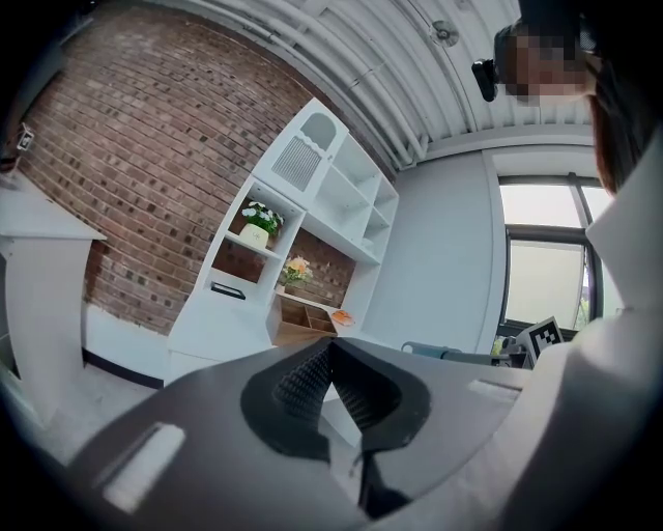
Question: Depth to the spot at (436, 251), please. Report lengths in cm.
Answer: Roughly 118.7 cm from the viewpoint.

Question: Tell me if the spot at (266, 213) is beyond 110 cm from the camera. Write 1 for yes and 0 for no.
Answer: 0

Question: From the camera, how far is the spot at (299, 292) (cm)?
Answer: It's 110.3 cm away.

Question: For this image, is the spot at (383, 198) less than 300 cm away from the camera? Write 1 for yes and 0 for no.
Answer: 1

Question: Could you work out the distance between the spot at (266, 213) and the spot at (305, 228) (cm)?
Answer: Estimated: 36.3 cm.

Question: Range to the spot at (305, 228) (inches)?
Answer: About 39.4 in.

